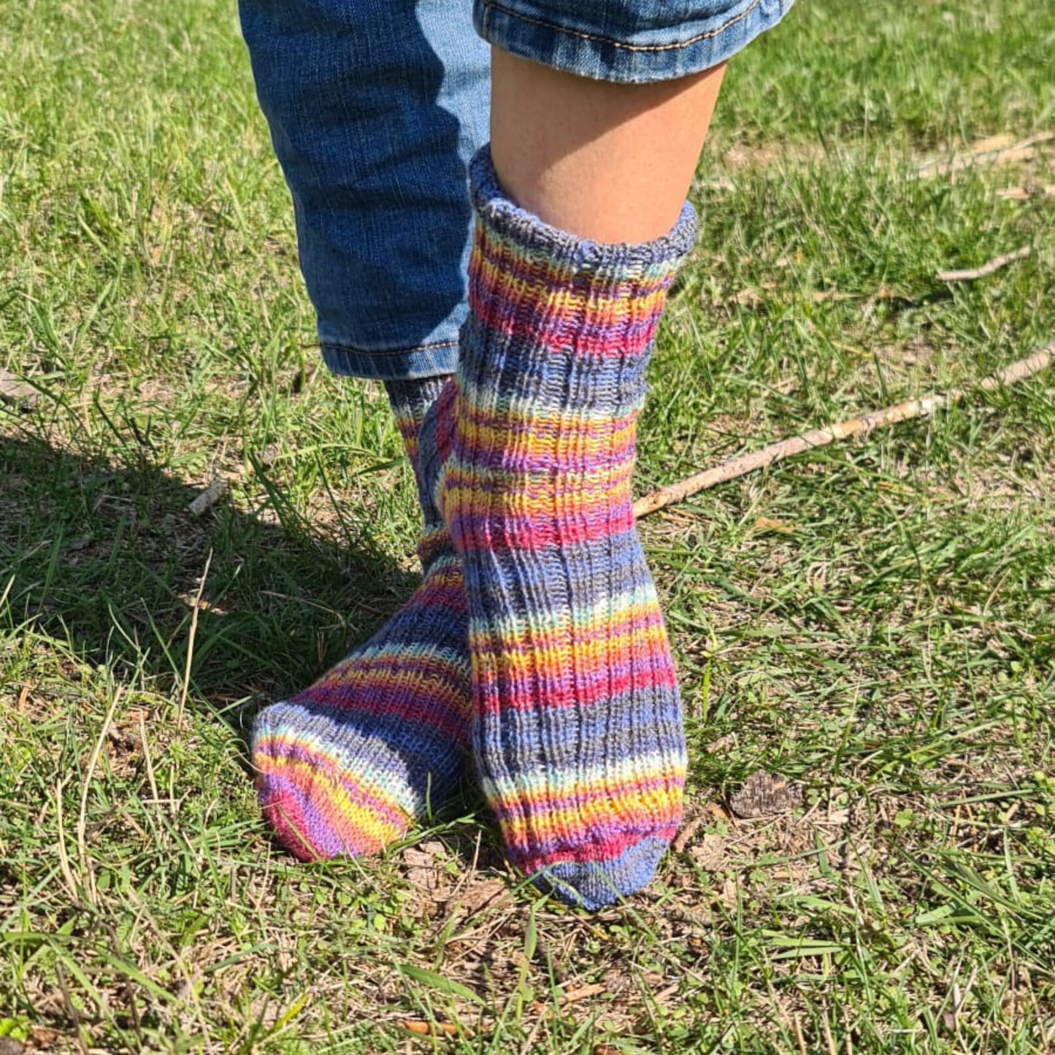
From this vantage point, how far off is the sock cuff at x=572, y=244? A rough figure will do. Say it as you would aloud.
eight hundred twenty millimetres
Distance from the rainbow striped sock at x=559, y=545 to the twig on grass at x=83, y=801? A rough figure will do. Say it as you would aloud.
two hundred thirty-three millimetres
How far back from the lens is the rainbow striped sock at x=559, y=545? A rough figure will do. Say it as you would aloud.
eight hundred ninety millimetres
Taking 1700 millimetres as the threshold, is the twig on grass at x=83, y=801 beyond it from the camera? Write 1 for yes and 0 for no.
0
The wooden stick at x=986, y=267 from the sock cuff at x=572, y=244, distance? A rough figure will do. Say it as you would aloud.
seven hundred thirty-nine millimetres
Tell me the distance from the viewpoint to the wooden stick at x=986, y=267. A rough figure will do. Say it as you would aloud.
one thousand four hundred eighty-five millimetres
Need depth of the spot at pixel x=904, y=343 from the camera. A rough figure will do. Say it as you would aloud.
one thousand four hundred thirty millimetres
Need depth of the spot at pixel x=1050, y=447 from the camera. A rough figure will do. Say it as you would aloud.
one thousand two hundred eighty-eight millimetres
